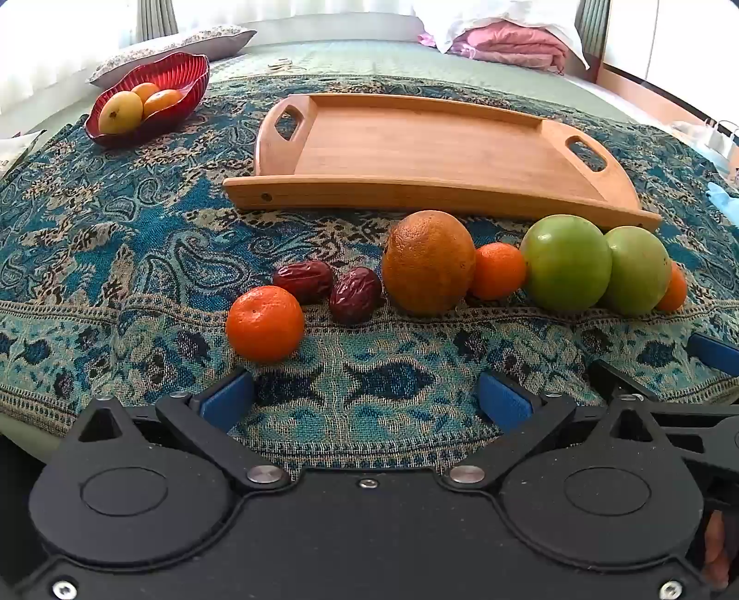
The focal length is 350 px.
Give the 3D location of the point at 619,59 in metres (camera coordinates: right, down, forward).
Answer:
(1.197, -1.097, 1.017)

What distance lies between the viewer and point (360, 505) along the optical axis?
52 millimetres

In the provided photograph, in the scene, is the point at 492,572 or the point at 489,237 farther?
the point at 489,237

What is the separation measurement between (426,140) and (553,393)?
0.28 metres

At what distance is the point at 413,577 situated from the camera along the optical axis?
36 millimetres

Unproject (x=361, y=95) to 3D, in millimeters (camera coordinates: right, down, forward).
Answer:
(-8, -254, 399)

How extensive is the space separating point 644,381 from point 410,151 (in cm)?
27.3

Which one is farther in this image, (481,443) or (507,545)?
(481,443)

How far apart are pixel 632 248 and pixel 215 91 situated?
27.45 inches

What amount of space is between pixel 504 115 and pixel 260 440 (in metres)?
0.47

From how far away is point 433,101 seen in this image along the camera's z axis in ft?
1.32

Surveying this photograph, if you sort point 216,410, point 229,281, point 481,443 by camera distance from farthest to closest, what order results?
point 229,281 > point 481,443 > point 216,410

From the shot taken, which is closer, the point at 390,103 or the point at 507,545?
the point at 507,545

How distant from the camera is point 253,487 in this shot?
0.179 ft

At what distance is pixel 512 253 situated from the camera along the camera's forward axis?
17.3cm

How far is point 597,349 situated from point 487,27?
143.3 cm

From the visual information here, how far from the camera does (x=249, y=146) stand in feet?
1.04

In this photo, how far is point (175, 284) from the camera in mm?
175

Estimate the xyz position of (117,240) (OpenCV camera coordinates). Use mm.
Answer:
(-184, -37, 203)

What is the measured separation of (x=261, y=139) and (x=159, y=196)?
0.352 ft

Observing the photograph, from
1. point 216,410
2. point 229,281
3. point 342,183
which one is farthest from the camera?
point 342,183

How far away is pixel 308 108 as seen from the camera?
1.202 feet

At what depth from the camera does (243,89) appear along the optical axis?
53.6cm
